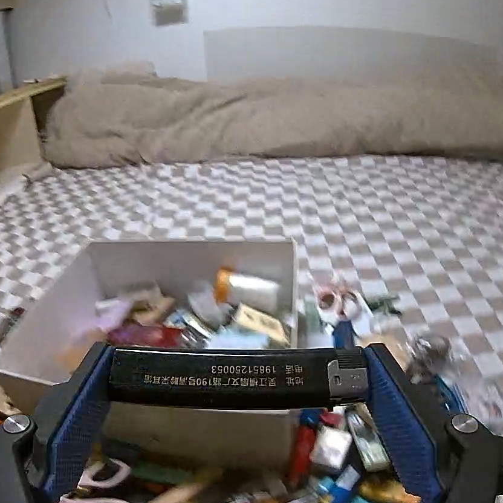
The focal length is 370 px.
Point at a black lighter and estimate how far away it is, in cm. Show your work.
Pixel: (225, 375)
Endpoints: (237, 410), (238, 350)
Size in pixels = sqrt((238 - 237)**2 + (410 - 350)**2) = 60 px
Physical size ~ 1.8 cm
Depth = focal length * physical size / size in pixels = 370 * 1.8 / 60 = 11.1 cm
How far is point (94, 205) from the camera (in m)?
0.905
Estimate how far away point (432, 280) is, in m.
0.550
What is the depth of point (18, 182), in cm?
99.3
